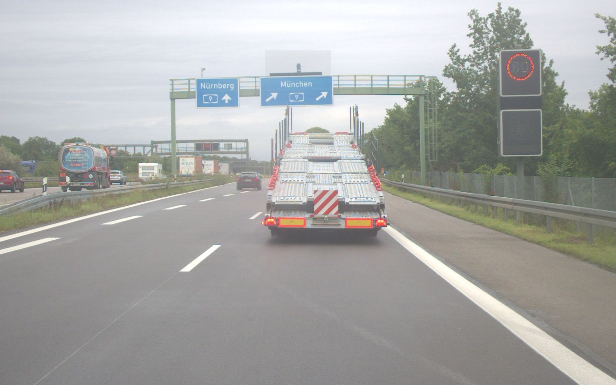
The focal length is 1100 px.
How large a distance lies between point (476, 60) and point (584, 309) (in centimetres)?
5744

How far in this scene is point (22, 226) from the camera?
89.5ft

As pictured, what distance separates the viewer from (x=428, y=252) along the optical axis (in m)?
21.0

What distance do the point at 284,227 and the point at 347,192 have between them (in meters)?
1.43

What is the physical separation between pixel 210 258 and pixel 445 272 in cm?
438

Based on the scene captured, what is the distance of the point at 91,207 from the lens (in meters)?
37.7

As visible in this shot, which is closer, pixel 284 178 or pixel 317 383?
pixel 317 383

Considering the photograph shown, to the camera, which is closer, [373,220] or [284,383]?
[284,383]

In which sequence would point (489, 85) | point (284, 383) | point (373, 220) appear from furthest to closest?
1. point (489, 85)
2. point (373, 220)
3. point (284, 383)

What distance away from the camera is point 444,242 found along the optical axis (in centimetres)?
2392

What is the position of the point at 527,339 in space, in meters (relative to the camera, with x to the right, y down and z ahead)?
(2.05, 1.39, 10.18)

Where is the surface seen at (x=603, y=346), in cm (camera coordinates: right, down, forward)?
(265, 140, 979)

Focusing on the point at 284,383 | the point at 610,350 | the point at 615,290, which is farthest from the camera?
the point at 615,290

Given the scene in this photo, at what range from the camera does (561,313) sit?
39.7ft

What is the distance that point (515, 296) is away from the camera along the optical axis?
45.2 feet

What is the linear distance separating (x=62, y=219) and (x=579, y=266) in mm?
17829

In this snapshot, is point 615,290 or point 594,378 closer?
point 594,378

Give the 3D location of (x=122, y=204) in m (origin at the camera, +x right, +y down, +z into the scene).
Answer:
(-7.35, 0.65, 44.07)

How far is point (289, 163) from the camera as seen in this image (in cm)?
2815

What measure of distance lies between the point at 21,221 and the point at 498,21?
154ft

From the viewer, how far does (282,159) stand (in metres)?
28.4

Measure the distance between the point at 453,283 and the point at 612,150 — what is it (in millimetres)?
33706

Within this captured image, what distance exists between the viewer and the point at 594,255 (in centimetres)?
1980
